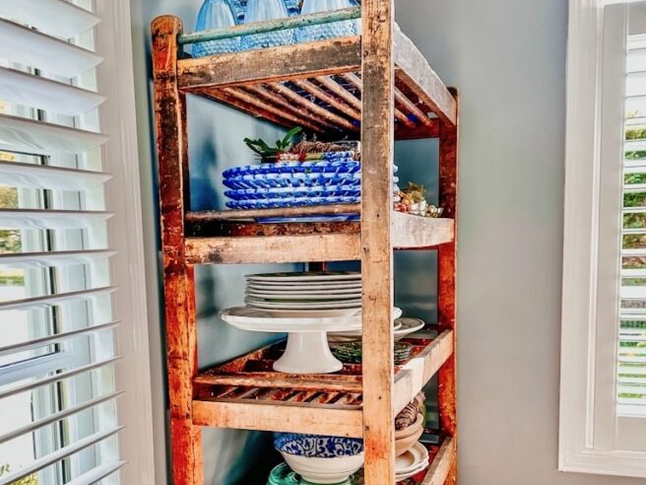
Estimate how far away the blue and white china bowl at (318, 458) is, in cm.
137.9
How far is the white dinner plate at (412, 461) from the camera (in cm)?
154.2
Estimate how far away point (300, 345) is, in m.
1.262
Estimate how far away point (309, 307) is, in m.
1.177
